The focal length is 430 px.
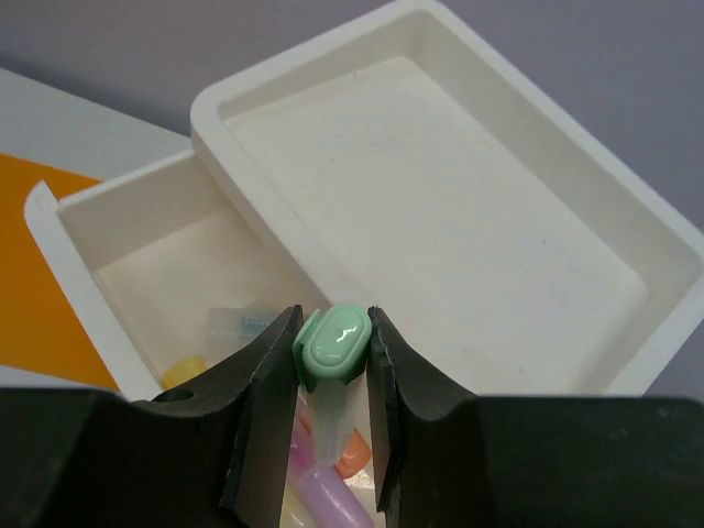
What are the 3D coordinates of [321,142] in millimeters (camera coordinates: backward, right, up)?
(-257, -18, 76)

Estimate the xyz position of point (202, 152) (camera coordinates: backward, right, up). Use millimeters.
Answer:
(-232, -81, 64)

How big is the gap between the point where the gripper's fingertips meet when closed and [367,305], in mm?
56

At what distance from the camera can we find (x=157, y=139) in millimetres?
522

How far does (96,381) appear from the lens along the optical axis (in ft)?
1.228

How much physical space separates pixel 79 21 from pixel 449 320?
510mm

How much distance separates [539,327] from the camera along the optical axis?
234 millimetres

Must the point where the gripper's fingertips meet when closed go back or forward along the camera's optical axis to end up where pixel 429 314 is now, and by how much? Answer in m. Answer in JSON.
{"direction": "forward", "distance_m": 0.072}

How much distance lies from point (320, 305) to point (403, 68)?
200mm

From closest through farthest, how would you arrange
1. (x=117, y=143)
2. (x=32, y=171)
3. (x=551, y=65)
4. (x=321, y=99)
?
(x=321, y=99)
(x=551, y=65)
(x=32, y=171)
(x=117, y=143)

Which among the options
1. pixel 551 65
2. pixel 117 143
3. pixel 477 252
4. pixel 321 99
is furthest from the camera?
pixel 117 143

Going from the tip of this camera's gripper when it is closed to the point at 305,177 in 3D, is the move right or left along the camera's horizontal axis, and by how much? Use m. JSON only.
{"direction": "left", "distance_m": 0.020}

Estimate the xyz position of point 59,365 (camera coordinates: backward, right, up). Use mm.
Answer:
(-372, -255, -83)

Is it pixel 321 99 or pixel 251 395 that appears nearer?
pixel 251 395

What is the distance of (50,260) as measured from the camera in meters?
0.198

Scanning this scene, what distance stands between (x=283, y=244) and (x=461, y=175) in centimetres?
13.0

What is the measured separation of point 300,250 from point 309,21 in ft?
0.971

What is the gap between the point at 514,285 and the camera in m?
0.243

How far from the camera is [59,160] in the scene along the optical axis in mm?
474

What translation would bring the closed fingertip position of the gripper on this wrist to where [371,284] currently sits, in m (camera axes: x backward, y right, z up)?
(-0.070, 0.016, 0.010)

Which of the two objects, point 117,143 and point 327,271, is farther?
point 117,143

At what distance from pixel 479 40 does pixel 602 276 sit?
17.8cm

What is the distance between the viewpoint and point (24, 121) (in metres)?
0.486

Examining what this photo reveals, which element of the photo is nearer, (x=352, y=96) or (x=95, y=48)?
(x=352, y=96)

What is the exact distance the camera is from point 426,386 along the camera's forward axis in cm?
8.1

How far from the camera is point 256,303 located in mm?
279

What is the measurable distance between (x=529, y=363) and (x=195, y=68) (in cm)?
45.8
